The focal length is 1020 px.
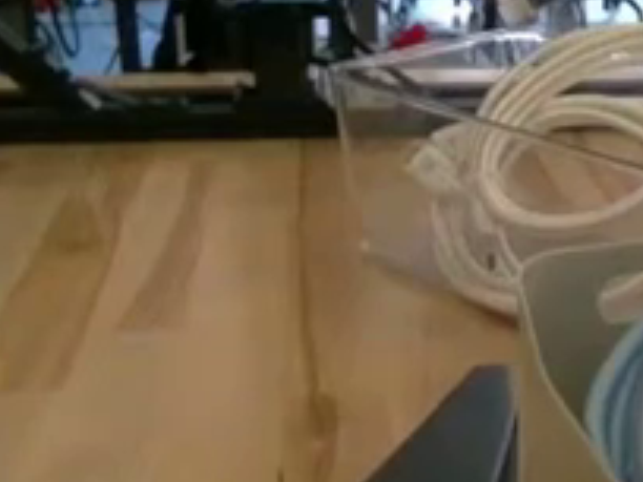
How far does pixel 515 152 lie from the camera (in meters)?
0.518

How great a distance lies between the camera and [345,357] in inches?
18.11

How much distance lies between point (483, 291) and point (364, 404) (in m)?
0.096

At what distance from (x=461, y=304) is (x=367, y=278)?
0.054 meters

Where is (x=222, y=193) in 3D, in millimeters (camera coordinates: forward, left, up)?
(656, 58, 29)

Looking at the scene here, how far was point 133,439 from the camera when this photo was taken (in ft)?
1.344

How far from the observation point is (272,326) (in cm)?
49.2

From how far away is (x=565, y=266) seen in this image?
36.0cm

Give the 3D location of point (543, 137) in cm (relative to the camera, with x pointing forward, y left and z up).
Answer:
(50.8, -11.2, 5.2)

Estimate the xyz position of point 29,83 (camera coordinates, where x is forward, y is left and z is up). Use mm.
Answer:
(747, 193, 107)

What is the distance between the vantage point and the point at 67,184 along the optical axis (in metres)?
0.676

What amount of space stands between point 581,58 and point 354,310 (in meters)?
0.183

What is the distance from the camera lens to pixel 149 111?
2.463ft

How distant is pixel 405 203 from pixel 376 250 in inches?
1.31

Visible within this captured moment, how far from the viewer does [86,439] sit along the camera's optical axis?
0.411 meters

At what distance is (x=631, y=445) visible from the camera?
0.961ft

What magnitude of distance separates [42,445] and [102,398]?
3.6cm

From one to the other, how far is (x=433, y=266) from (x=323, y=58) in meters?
0.253
